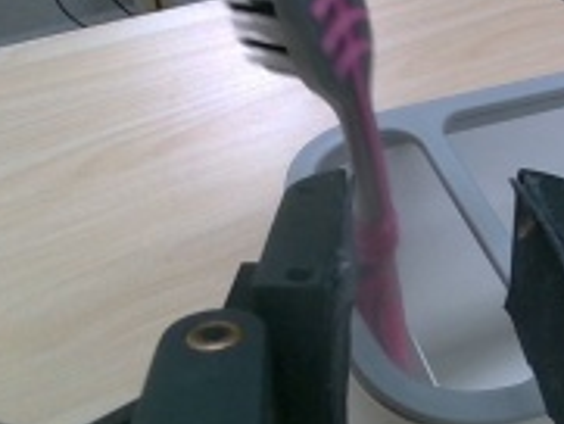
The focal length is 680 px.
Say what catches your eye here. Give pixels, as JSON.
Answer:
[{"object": "toothbrush", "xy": [331, 76]}]

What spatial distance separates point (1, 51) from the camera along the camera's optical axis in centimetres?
37.0

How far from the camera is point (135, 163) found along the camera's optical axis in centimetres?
31.0

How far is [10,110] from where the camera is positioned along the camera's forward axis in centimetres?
33.7

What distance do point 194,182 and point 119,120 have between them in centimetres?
5.8

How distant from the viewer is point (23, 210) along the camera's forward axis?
294 mm

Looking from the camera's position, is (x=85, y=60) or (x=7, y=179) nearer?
(x=7, y=179)

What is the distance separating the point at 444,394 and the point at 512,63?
0.939 feet

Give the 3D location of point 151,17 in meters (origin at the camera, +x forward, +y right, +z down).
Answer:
(0.388, -0.072, -0.110)

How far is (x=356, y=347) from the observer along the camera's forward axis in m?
0.10

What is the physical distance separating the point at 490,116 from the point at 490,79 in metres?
0.20

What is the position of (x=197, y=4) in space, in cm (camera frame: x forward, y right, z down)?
(39.6, -4.7, -12.0)

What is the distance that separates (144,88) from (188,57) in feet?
0.10

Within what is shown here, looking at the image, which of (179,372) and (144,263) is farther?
(144,263)

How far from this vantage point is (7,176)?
308 millimetres

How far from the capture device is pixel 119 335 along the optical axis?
0.25 m

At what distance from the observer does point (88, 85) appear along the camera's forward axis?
348 millimetres

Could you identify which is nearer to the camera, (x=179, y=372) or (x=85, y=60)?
(x=179, y=372)
